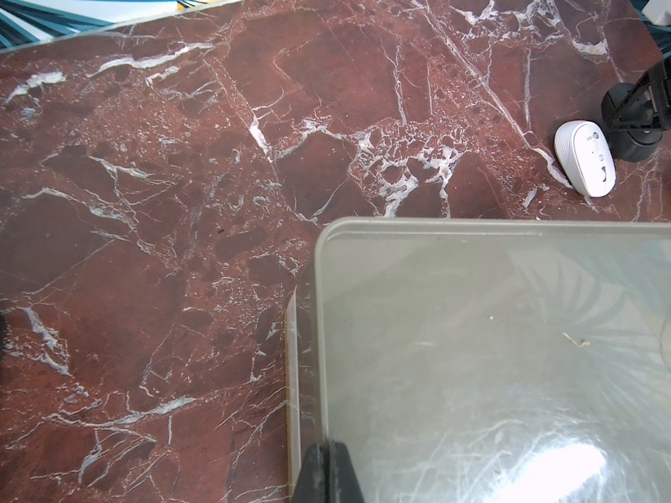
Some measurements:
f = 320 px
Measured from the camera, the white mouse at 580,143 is 38.8 cm away.
